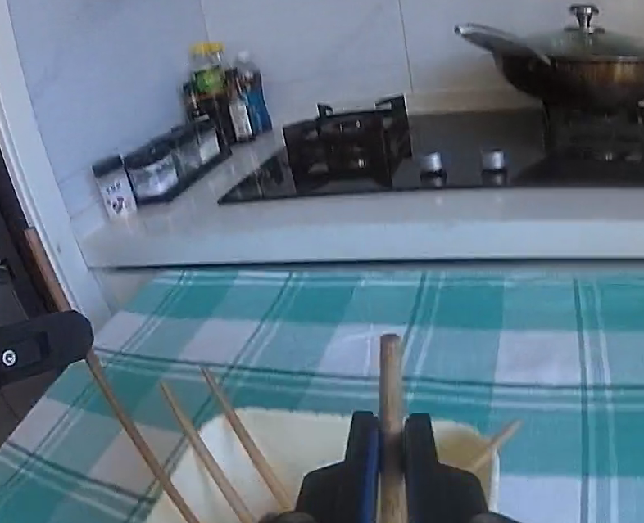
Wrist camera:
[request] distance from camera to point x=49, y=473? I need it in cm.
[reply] ~42.5 centimetres
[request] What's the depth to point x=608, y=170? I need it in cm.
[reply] ~60.5 centimetres
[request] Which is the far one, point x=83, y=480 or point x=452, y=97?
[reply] point x=452, y=97
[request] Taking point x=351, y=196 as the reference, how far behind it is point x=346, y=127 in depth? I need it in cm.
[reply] ~17.3 centimetres
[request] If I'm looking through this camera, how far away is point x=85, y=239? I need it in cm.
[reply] ~81.7 centimetres
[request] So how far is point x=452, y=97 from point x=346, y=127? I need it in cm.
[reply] ~32.3 centimetres
